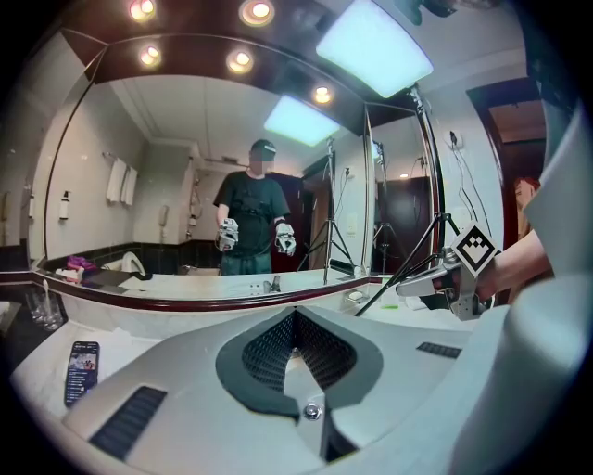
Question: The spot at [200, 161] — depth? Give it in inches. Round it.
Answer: 62 inches.

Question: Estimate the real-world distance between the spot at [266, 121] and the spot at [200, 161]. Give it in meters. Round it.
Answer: 1.44 meters.

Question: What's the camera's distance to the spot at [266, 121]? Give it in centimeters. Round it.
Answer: 72 centimeters.

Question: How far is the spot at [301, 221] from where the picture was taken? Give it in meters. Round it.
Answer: 2.07 meters.

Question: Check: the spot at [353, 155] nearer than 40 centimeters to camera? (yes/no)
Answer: No.

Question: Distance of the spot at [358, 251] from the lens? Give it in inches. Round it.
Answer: 40 inches.

